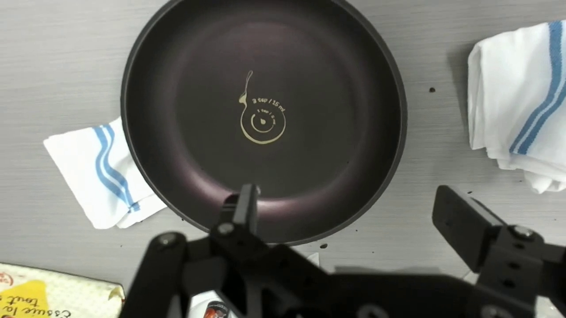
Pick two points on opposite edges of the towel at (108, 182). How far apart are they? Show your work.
Actual span ~ 15.7 cm
Edge pixels: (81, 129), (131, 225)
Span in pixels = sqrt((131 - 81)**2 + (225 - 129)**2) = 108 px
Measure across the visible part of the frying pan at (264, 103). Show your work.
Actual span ~ 31.5 cm
Edge pixels: (123, 122), (405, 122)
Span in pixels = 405 - 123 = 282 px
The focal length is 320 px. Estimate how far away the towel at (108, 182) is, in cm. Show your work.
Distance from the camera = focal length * actual span / span in pixels = 320 * 15.7 / 108 = 46.5 cm
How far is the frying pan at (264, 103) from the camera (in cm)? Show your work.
Distance from the camera = focal length * actual span / span in pixels = 320 * 31.5 / 282 = 35.7 cm
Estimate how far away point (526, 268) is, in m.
0.091
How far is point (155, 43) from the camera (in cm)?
34.4
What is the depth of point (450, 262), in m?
0.474
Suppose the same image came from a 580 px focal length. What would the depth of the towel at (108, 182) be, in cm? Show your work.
Distance from the camera = focal length * actual span / span in pixels = 580 * 15.7 / 108 = 84.3 cm
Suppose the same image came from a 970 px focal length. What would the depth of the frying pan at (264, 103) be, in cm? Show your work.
Distance from the camera = focal length * actual span / span in pixels = 970 * 31.5 / 282 = 108.4 cm
